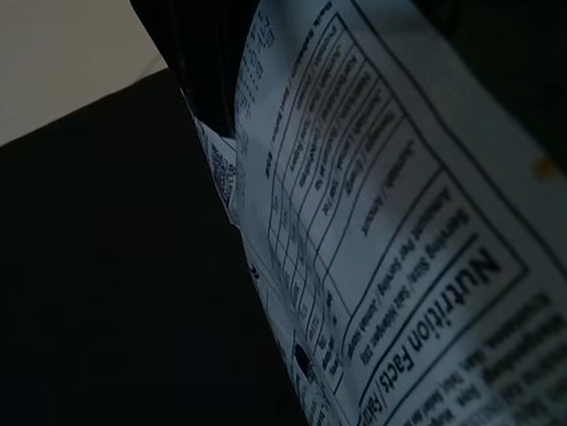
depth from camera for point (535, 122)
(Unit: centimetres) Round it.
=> 6 cm or so.
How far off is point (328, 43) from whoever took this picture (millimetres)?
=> 67 mm from the camera.
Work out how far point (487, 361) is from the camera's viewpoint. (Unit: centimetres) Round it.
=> Maybe 7 cm.
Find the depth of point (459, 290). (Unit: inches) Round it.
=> I'd estimate 3 in.
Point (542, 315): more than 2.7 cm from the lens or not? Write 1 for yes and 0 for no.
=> 1
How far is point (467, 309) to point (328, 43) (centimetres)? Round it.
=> Around 4 cm.
